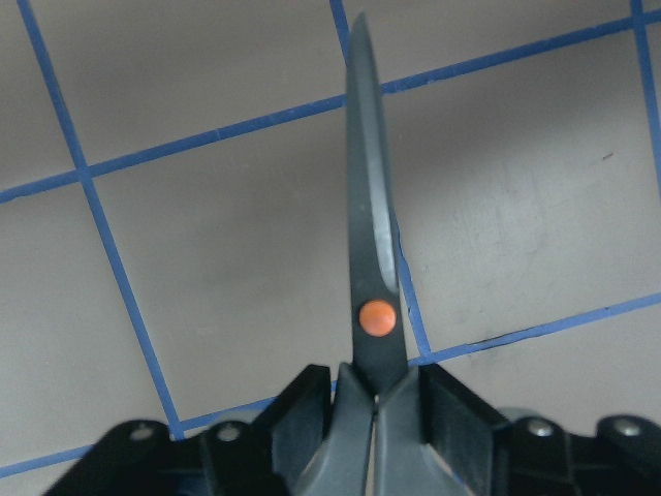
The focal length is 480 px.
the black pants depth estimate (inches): Not in frame.
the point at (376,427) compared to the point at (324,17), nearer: point at (376,427)
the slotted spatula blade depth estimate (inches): No slotted spatula blade in this image.
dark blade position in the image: (370,258)
